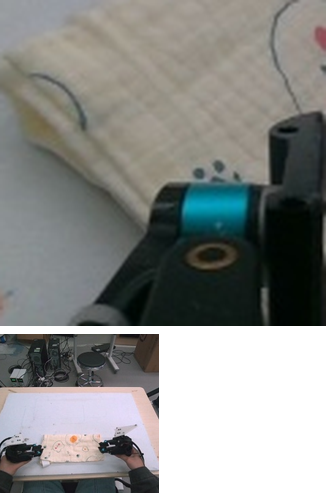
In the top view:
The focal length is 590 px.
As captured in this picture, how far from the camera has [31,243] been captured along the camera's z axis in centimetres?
15.4

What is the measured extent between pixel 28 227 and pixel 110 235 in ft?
0.063

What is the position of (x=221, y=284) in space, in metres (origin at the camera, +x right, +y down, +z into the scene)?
(0.007, 0.013, 0.066)

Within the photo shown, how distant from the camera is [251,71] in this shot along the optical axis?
180 mm

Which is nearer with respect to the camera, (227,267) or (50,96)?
(227,267)

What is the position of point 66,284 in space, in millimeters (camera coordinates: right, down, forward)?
(-21, 28, 148)

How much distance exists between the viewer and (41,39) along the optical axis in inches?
6.48

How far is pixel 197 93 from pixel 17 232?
2.31 inches

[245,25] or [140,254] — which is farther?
[245,25]

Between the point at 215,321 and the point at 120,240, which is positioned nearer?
the point at 215,321

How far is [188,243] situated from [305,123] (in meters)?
0.037

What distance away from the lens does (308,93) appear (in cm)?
18.2

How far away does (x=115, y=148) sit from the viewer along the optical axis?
0.156 metres

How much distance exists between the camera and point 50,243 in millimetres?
154

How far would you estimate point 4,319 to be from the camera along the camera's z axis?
0.469 ft

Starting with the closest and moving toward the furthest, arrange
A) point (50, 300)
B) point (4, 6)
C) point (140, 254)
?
1. point (140, 254)
2. point (50, 300)
3. point (4, 6)

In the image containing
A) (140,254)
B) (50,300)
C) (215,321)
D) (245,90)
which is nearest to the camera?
(215,321)

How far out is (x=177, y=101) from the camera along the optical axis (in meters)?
0.168

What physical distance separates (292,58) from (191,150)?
51mm

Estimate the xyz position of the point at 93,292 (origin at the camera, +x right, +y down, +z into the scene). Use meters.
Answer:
(-0.015, 0.030, 0.146)

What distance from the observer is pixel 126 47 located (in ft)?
0.559

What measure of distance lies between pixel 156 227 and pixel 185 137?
0.082 meters
